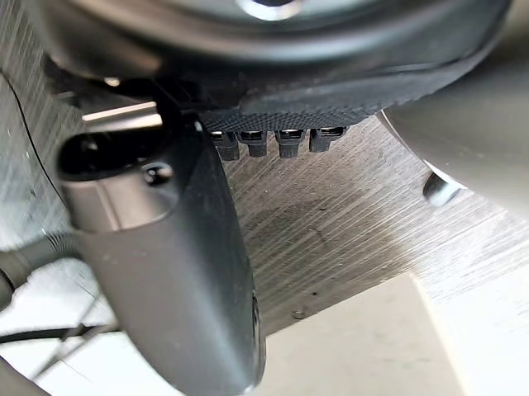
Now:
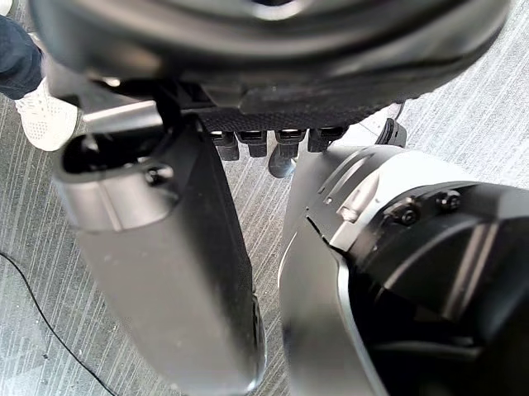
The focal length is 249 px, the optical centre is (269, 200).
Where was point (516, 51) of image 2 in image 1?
out of view
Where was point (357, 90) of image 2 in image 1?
on the gripper
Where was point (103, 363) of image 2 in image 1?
hidden
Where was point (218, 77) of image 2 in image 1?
on the gripper
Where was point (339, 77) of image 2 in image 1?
on the gripper
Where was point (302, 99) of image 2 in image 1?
on the gripper
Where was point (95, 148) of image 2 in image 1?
on the gripper
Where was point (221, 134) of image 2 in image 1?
on the gripper
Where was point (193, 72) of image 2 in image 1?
on the gripper
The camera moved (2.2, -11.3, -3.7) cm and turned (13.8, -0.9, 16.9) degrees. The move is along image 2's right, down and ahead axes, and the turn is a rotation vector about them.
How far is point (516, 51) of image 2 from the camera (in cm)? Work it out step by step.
Match in image 1: out of view, so can't triangulate
Estimated depth ≈ 50.9 cm
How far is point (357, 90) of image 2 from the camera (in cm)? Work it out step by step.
Match in image 1: it moves with the camera, so can't triangulate
Estimated depth ≈ 5.5 cm
